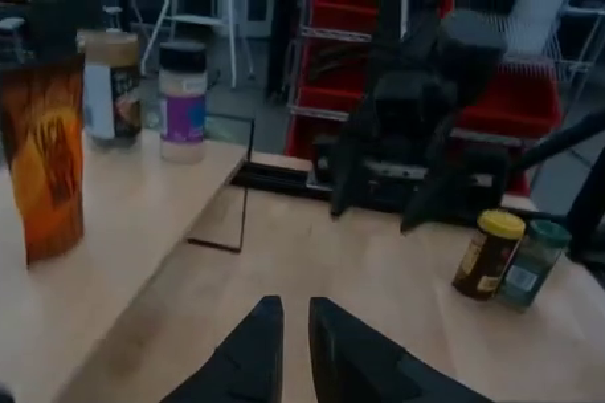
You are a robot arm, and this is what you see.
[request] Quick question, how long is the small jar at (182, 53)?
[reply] 4.5 inches
